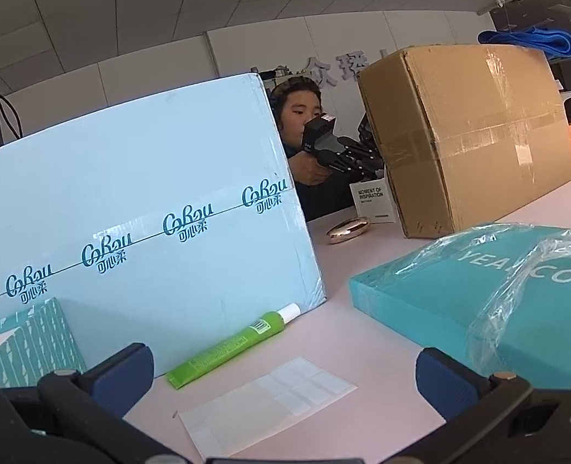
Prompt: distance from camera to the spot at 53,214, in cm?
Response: That's 33.2 cm.

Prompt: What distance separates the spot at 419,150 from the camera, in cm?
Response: It's 52.5 cm away.

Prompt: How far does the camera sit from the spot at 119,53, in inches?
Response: Somewhere near 138.8 in.

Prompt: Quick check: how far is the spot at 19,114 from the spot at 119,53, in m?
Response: Close to 1.180 m.

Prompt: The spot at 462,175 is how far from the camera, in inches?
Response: The camera is 20.3 in from the spot at 462,175.

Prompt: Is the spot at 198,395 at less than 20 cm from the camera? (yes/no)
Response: no

